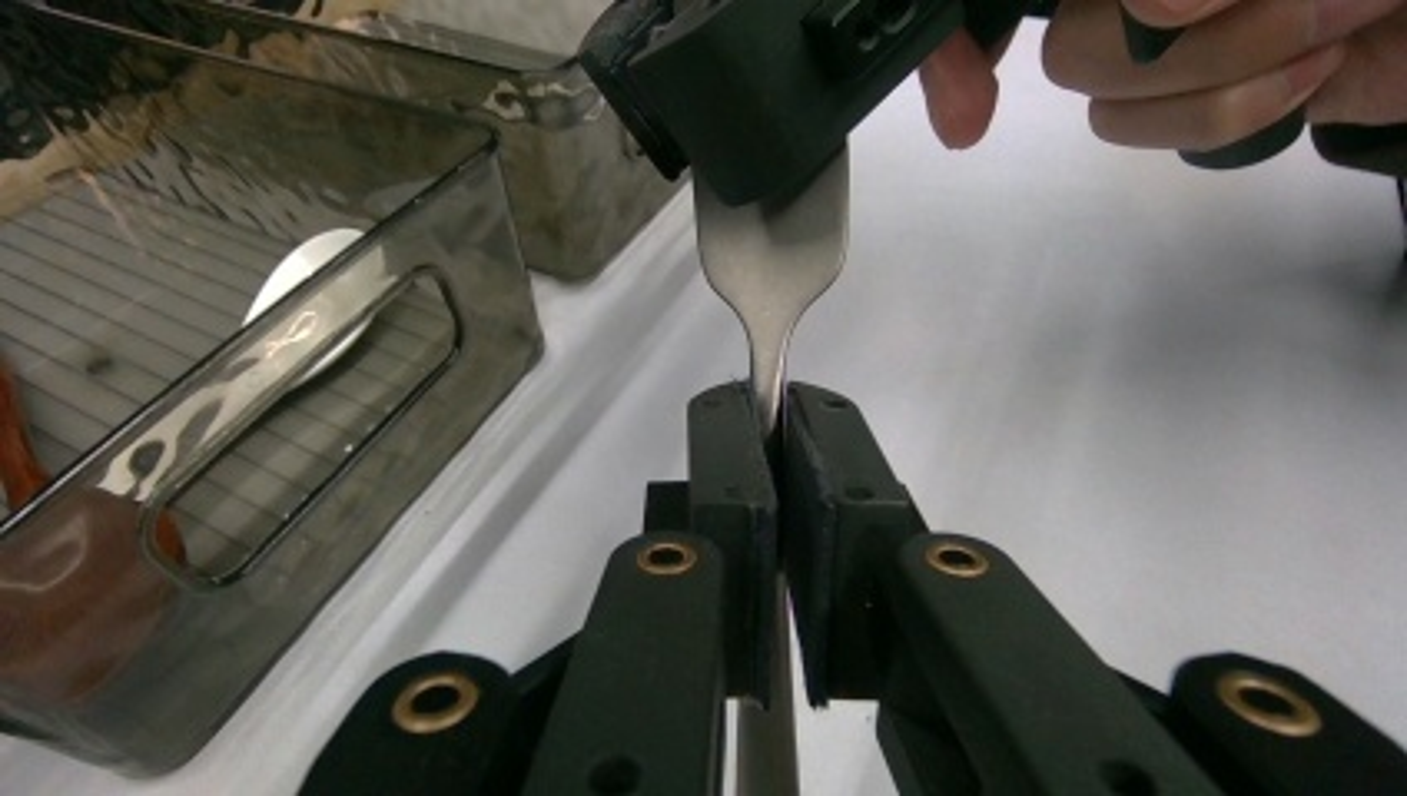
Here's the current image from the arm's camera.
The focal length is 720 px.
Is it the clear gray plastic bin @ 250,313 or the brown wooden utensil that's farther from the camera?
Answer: the clear gray plastic bin
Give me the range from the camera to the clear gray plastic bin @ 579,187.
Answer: about 23.0 cm
